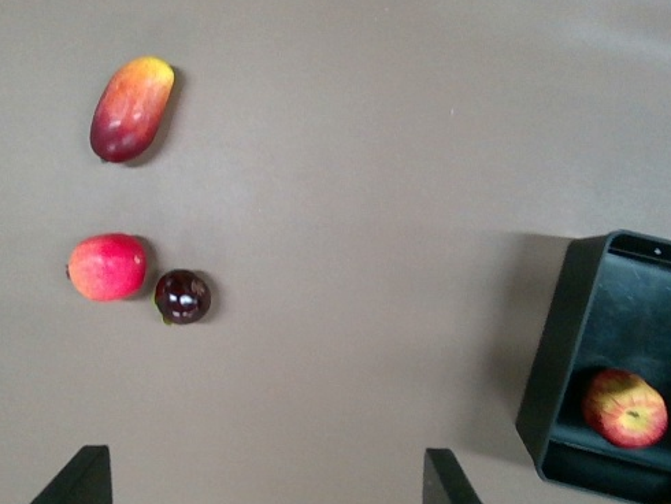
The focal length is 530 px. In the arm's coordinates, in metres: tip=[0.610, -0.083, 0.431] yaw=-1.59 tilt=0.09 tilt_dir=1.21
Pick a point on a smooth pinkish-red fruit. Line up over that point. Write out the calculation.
Smooth pinkish-red fruit: at (108, 262)
Going straight down, the gripper lands at: (324, 307)
Offset right in the image ≈ -0.218 m
Offset up in the image ≈ 0.056 m
Image right, in the arm's axes = (cos(yaw), sin(yaw)) = (cos(-1.59), sin(-1.59)) = (-0.019, -1.000)
Image up, in the arm's axes = (-sin(yaw), cos(yaw)) = (1.000, -0.019)
Move = offset right × image right + offset up × image up = -0.218 × (-0.019, -1.000) + 0.056 × (1.000, -0.019) = (0.060, 0.217) m
Goal = tip + move = (0.610, -0.083) + (0.060, 0.217) = (0.670, 0.134) m
Distance to move = √(0.060² + 0.217²) = 0.225 m
Already lined up (within 0.02 m)? 0.225 ≥ 0.02, so no
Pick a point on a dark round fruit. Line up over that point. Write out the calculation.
Dark round fruit: at (181, 292)
Going straight down, the gripper lands at: (324, 307)
Offset right in the image ≈ -0.148 m
Offset up in the image ≈ 0.023 m
Image right, in the arm's axes = (cos(yaw), sin(yaw)) = (cos(-1.59), sin(-1.59)) = (-0.019, -1.000)
Image up, in the arm's axes = (-sin(yaw), cos(yaw)) = (1.000, -0.019)
Move = offset right × image right + offset up × image up = -0.148 × (-0.019, -1.000) + 0.023 × (1.000, -0.019) = (0.026, 0.148) m
Goal = tip + move = (0.610, -0.083) + (0.026, 0.148) = (0.636, 0.065) m
Distance to move = √(0.026² + 0.148²) = 0.150 m
Already lined up (within 0.02 m)? 0.150 ≥ 0.02, so no
